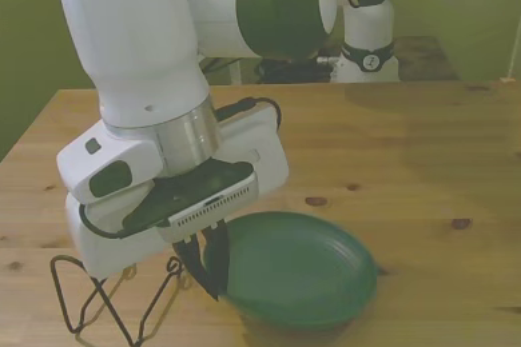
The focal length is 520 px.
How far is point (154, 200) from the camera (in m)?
0.428
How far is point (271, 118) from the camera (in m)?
0.482
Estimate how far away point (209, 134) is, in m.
0.410
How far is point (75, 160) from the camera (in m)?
0.389
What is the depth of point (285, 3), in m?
0.378
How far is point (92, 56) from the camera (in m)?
0.356
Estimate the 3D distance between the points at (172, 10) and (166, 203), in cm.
16.5
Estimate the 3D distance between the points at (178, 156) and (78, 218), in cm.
8.6
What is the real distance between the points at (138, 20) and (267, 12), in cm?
9.3
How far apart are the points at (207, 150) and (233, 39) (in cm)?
9.0
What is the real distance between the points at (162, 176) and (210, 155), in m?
0.046
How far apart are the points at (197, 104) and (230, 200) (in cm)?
11.4
